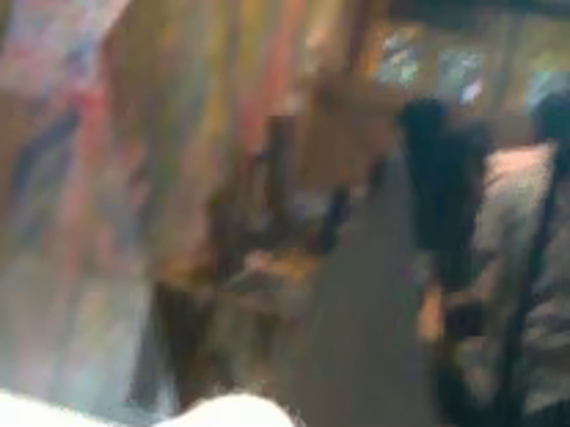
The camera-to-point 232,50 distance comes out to 47.7 centimetres.
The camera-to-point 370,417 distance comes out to 49.1 centimetres.
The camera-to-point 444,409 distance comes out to 48.4 centimetres.
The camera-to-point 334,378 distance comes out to 49.1 centimetres.
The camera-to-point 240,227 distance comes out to 48.8 centimetres.
